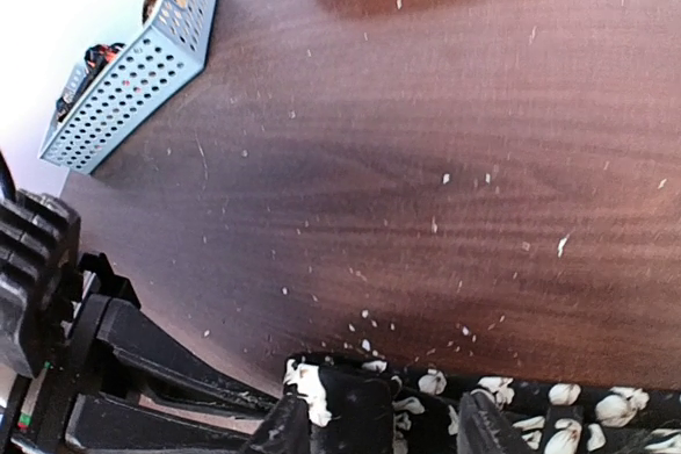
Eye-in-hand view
How should the TCP move vertically in its camera image, up or down, to point straight at the basket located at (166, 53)? Answer: Up
Need to know: does aligning with the basket require a leftward move of the jaws? Answer: Yes
How much approach distance remains between the fingertips and the basket? I need it in cm. Answer: 30.5 centimetres
